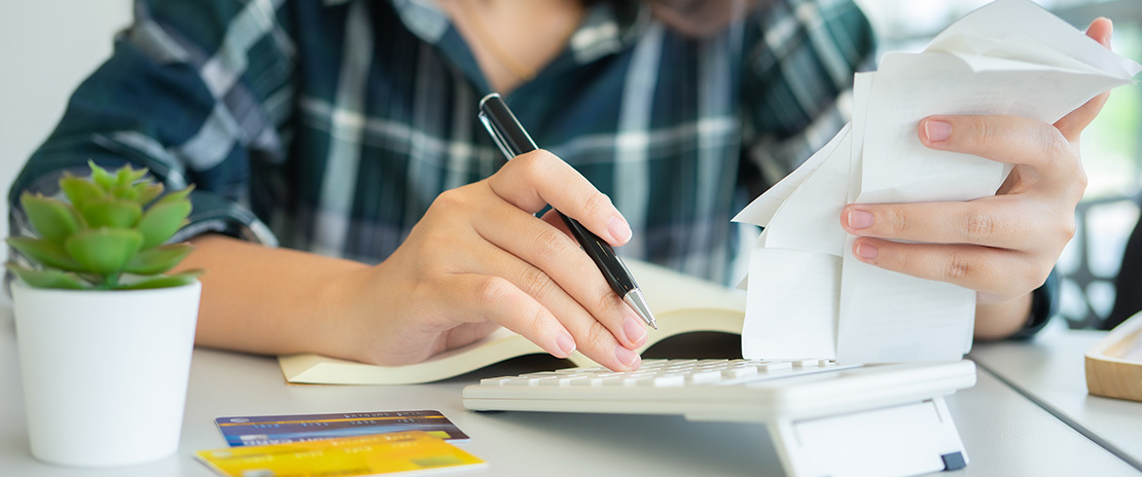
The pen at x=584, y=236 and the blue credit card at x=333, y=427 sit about 5.1 inches from each other.
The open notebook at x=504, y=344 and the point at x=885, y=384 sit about 7.5 inches from each other.
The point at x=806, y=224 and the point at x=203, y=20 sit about 17.3 inches from each other.
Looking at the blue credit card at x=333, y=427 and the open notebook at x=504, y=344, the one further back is the open notebook.
